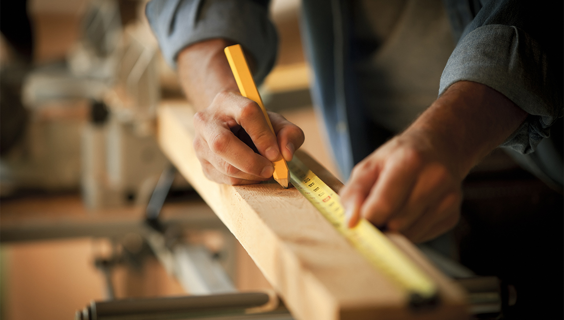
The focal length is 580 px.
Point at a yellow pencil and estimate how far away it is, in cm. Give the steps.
Location: (254, 96)
Opposite edges: (231, 45), (287, 187)
Size in pixels = sqrt((287 - 231)^2 + (187 - 45)^2) = 153 px
Physical size ≈ 14.5 cm
Depth = focal length * physical size / size in pixels = 580 * 14.5 / 153 = 55.0 cm
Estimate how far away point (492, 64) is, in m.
0.474
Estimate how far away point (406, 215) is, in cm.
42.0
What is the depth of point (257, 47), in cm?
76.9
